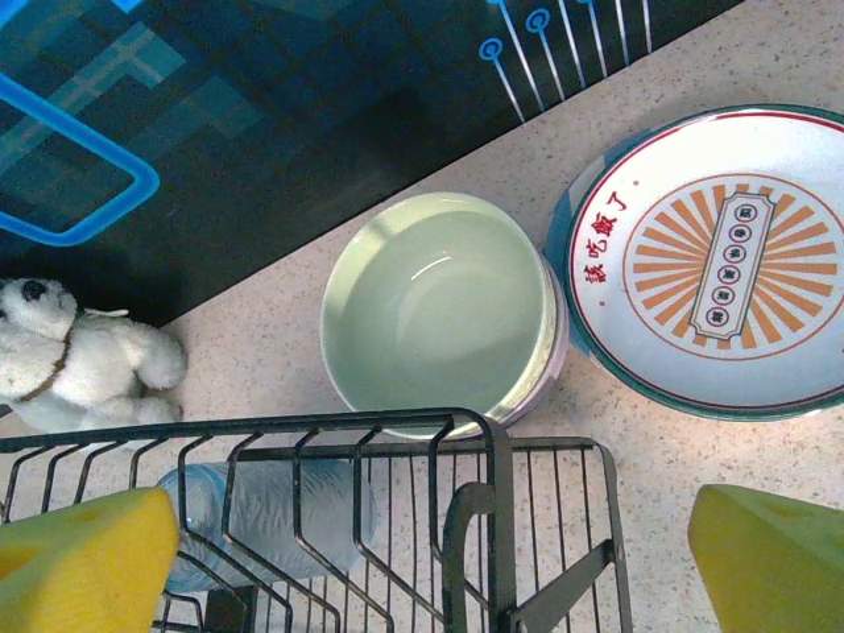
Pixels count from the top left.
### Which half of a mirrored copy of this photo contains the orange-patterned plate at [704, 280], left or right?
Left

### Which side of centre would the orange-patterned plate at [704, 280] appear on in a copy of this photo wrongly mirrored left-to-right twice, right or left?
Right

